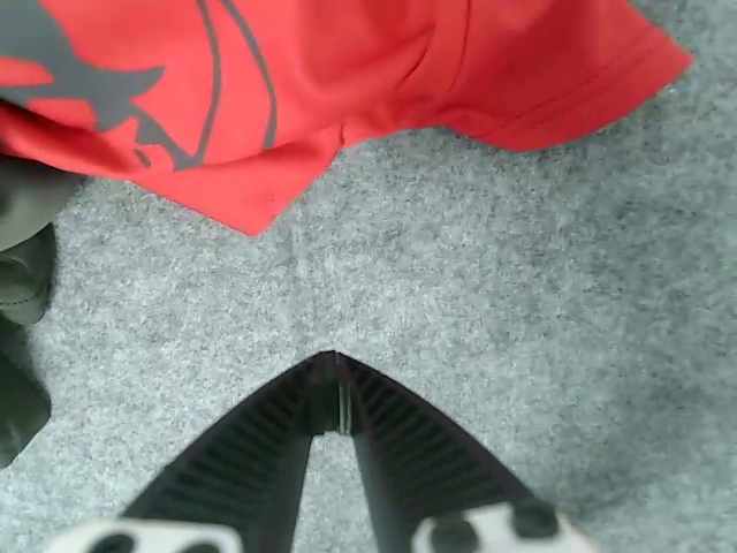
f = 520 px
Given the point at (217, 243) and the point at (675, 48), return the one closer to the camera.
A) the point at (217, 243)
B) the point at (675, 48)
B
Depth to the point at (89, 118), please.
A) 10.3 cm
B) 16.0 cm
B
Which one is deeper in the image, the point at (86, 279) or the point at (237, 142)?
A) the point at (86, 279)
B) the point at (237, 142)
A
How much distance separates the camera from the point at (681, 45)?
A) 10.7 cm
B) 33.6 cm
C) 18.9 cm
C
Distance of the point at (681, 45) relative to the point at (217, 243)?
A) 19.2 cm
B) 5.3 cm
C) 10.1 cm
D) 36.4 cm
A
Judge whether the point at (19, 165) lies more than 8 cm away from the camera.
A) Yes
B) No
A
